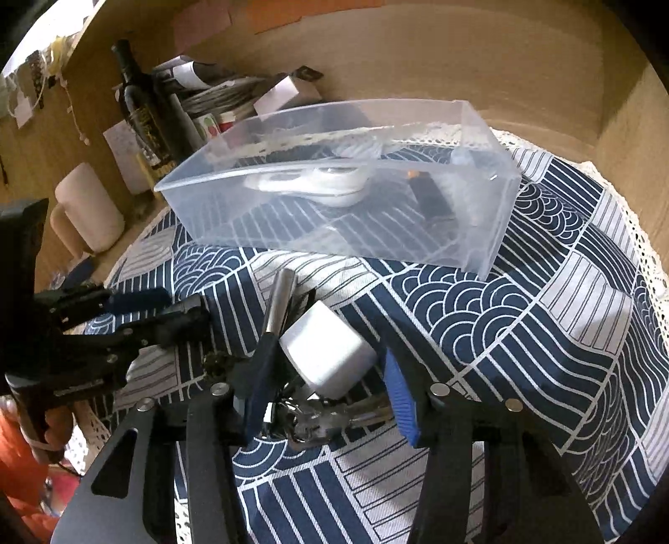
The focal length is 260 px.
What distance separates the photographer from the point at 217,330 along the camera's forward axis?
16.2cm

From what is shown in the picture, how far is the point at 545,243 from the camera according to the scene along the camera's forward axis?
148mm

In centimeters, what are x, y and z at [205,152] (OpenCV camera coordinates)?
(-12.3, -12.6, 21.7)

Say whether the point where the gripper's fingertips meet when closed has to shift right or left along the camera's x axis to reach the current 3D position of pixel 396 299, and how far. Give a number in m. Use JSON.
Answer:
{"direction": "right", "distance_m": 0.039}

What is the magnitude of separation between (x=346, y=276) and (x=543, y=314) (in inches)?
5.20

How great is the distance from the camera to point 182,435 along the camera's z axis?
0.061m

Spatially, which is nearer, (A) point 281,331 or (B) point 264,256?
(A) point 281,331

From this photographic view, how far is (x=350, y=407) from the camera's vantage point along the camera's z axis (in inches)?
4.27

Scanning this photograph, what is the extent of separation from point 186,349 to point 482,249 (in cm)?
20.1

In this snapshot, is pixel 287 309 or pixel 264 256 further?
pixel 264 256

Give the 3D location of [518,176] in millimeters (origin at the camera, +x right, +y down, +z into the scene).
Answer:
(88, -47, 88)

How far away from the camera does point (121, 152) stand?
312 millimetres

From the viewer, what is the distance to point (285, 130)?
27.8 cm

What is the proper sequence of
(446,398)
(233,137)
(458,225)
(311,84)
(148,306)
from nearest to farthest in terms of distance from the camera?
(446,398) < (458,225) < (148,306) < (233,137) < (311,84)

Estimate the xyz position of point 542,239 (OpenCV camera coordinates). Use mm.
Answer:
(171, -31, 151)

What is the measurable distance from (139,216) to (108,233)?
6.5 cm

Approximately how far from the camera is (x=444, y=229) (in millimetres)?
132

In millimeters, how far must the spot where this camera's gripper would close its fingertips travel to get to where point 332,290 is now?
45

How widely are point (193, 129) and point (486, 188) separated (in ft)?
1.247

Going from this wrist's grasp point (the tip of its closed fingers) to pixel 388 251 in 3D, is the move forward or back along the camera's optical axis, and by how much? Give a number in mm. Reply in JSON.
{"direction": "forward", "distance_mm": 33}

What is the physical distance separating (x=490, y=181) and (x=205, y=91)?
0.369m

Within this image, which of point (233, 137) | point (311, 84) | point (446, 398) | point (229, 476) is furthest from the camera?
point (311, 84)

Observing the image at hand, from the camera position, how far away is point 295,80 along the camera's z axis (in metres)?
0.267

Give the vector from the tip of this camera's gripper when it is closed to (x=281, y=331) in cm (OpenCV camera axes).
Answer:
(-2.7, -0.7, 1.2)

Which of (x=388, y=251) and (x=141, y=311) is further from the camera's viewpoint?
(x=141, y=311)

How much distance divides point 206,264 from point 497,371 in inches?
8.87

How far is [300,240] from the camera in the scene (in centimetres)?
18.0
